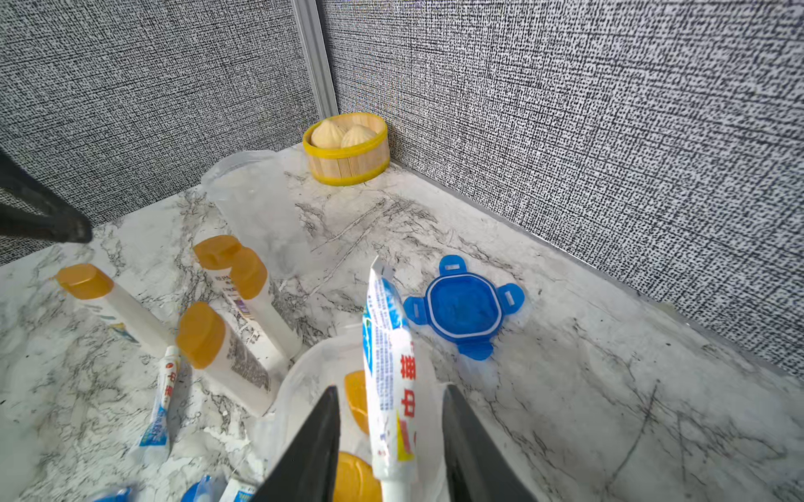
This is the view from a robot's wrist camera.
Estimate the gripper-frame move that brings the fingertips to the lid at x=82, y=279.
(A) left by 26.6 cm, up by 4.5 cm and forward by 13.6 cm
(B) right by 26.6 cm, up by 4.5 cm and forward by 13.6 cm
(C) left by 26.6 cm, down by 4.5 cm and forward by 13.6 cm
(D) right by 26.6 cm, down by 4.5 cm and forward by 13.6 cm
C

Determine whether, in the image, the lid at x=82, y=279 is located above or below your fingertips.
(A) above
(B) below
A

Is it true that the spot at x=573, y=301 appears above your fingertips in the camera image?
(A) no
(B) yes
B

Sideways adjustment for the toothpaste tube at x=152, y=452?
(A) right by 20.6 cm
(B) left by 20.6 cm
B

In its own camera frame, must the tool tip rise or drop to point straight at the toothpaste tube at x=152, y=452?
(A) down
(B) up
A

